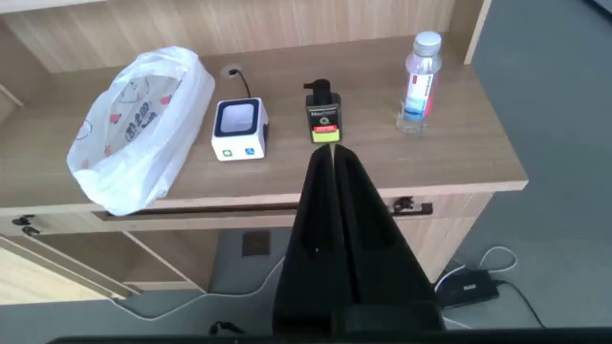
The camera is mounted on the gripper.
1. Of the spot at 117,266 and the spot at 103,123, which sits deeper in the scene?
the spot at 117,266
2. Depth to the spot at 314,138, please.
57.4 centimeters
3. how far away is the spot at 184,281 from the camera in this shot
103.1 centimeters
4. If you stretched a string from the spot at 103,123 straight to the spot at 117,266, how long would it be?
65.4 centimeters
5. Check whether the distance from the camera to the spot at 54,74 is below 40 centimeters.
no
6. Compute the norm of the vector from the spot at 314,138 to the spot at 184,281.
75.5 centimeters
